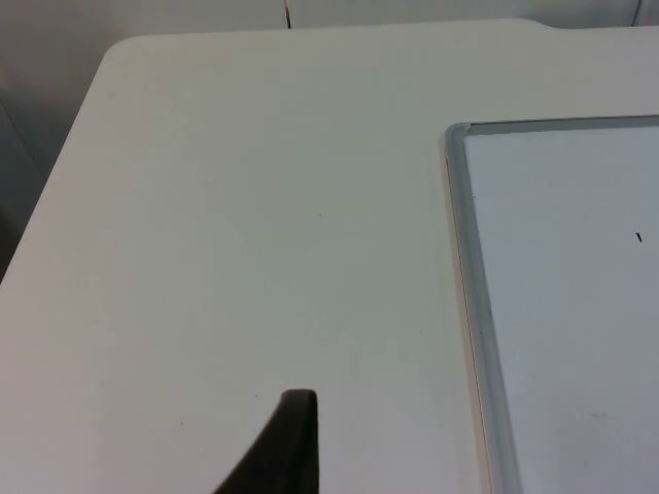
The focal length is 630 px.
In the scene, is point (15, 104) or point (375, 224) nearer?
point (375, 224)

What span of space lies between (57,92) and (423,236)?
0.532 m

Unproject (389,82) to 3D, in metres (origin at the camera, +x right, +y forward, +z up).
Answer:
(0.058, 0.657, 0.182)

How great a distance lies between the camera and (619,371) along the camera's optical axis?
0.422 m

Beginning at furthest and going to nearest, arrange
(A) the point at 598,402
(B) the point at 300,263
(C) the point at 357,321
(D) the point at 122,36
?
(D) the point at 122,36 > (B) the point at 300,263 > (C) the point at 357,321 > (A) the point at 598,402

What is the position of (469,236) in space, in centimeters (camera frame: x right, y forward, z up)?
(10.9, 50.9, 1.8)

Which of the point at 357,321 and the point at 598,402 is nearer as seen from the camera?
the point at 598,402

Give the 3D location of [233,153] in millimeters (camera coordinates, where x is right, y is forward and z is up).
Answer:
(-94, 593, 98)

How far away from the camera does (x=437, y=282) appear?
0.480 metres

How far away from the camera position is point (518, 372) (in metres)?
0.425

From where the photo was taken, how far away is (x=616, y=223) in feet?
1.670

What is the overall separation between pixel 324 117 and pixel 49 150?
43.4cm

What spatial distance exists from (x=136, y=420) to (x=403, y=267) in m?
0.222

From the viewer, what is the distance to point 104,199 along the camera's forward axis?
0.558 m

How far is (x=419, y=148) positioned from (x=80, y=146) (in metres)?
0.323

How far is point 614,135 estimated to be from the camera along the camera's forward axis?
0.580 metres

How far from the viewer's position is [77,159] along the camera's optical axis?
59.7 cm

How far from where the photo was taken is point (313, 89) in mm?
657

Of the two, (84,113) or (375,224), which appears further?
(84,113)

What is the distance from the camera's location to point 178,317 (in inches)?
18.45

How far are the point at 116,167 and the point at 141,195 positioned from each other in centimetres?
4.9

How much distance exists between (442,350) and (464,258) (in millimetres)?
88

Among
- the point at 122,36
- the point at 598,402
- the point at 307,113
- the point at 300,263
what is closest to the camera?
the point at 598,402
